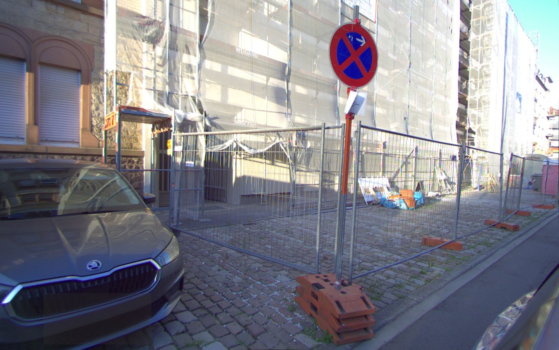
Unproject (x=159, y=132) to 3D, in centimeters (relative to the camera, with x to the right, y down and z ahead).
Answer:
(-355, -116, 882)

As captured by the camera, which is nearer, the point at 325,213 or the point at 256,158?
the point at 325,213

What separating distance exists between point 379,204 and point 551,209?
268 inches

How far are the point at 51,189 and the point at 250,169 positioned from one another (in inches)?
246

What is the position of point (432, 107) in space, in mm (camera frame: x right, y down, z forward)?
(10660, -4164, 19609)

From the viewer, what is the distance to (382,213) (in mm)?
9091

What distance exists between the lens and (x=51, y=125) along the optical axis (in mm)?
6804

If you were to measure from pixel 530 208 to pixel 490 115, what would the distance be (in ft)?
34.0

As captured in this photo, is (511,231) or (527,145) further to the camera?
(527,145)

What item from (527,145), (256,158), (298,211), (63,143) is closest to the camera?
(63,143)

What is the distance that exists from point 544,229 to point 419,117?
8.58 m

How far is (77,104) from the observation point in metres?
7.09

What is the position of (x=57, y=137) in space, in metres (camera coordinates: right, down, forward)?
(-5.17, -0.77, 6.86)

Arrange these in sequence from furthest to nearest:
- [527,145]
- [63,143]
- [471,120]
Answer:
[527,145]
[471,120]
[63,143]

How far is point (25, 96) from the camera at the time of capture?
255 inches

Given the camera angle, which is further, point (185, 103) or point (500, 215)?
point (500, 215)

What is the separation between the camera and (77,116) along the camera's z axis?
23.3ft

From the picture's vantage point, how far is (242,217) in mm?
7507

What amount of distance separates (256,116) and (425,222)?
6.16 m

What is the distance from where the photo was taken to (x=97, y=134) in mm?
7240

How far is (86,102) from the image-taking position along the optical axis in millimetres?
7074

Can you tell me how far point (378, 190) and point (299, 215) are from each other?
4.76m

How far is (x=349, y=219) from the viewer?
7.93 meters
